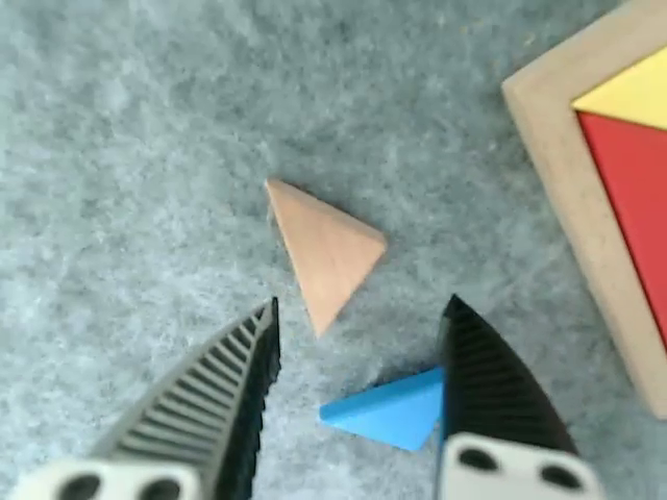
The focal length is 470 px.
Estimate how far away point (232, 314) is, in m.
0.136
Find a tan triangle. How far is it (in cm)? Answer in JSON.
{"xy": [335, 250], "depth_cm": 12.0}
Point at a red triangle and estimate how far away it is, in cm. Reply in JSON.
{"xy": [628, 150], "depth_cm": 11.0}
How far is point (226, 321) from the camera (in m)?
0.137
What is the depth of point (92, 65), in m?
0.106
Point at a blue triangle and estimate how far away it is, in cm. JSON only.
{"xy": [397, 414], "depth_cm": 14.4}
